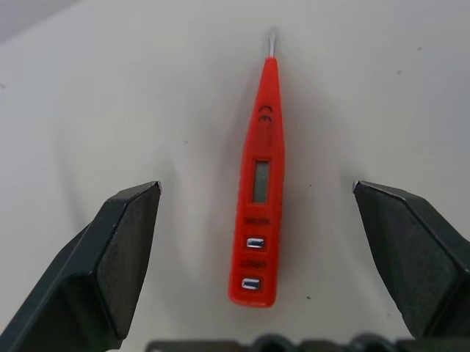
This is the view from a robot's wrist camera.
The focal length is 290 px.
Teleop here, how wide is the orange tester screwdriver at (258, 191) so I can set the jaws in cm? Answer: 1.6 cm
